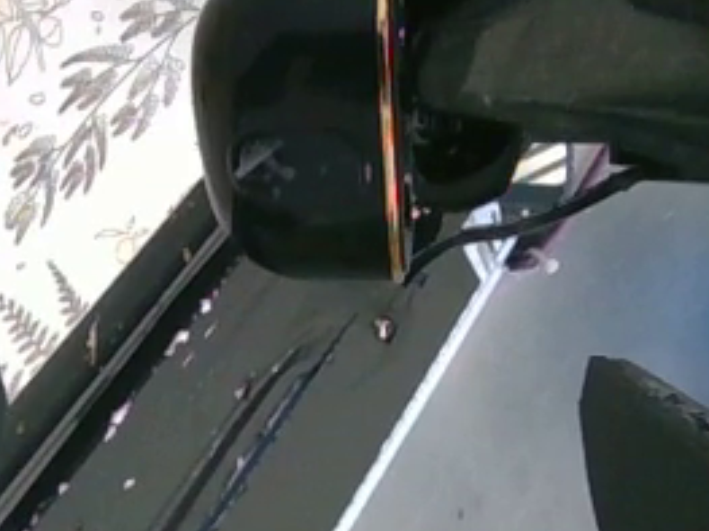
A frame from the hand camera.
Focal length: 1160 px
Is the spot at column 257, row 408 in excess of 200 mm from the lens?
yes
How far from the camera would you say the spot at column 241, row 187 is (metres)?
approx. 0.171 m
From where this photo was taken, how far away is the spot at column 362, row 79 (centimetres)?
approx. 16.0 cm
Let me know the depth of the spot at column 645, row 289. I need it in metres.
approx. 0.681 m
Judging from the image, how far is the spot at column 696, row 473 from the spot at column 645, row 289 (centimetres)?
approx. 59.4 cm
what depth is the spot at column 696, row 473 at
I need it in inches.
approx. 4.1 in
